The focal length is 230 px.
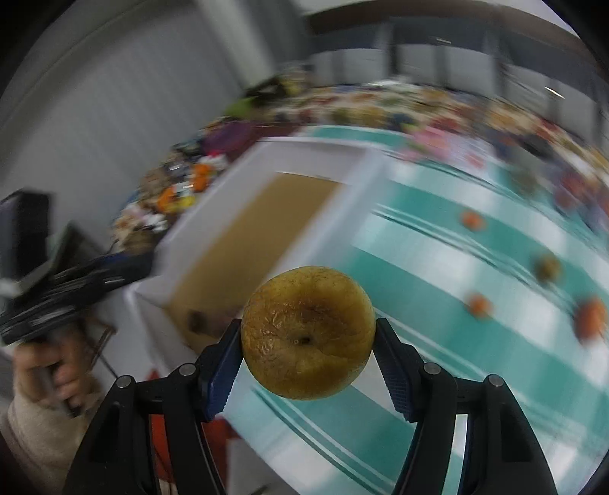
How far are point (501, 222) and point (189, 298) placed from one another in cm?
61.8

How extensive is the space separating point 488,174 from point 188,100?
3.06m

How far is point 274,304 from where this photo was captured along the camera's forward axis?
3.79 inches

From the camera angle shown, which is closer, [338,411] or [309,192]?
[338,411]

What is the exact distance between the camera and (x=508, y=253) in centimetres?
27.2

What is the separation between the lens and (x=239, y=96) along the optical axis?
8.130 ft

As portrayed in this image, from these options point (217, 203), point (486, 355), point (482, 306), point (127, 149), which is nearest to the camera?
point (486, 355)

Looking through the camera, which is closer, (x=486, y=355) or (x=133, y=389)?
(x=133, y=389)

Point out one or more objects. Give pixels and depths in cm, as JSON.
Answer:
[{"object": "striped cloth", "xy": [438, 267], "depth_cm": 31.1}, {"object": "yellow-brown fruit", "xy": [307, 333], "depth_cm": 9.3}]

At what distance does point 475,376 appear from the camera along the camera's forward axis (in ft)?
0.70

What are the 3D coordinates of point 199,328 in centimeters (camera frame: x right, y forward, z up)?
(-19.4, 37.6, -11.9)

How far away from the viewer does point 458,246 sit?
315 millimetres

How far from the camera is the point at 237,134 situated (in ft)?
3.49

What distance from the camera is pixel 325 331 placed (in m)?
0.09

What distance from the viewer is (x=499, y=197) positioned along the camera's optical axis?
1.073ft

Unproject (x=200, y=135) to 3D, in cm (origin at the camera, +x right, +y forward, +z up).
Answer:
(-64.3, 115.2, 75.8)

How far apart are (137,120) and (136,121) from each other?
0.01 meters

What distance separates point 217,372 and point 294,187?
49.3 cm
